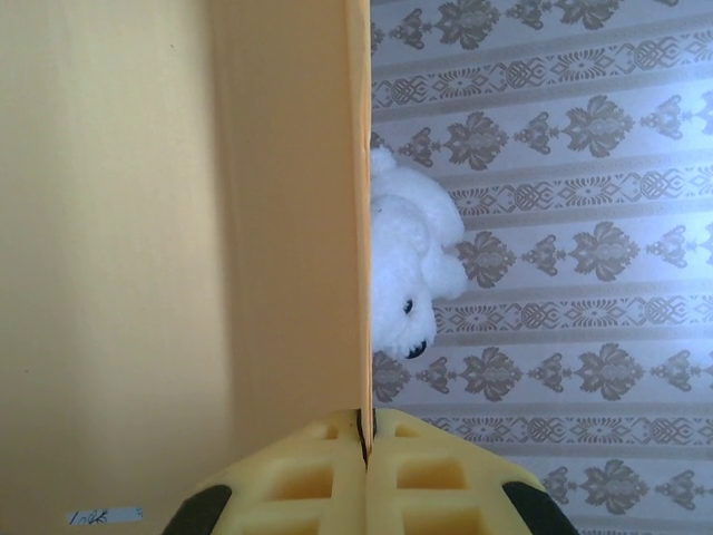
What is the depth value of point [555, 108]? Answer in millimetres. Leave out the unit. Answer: 495
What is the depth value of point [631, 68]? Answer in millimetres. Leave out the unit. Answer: 476
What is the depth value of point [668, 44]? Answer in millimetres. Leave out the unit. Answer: 467
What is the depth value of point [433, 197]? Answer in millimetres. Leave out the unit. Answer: 422
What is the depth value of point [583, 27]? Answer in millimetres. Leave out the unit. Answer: 483
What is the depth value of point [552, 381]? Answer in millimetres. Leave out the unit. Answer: 520
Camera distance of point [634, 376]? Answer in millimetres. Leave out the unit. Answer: 501
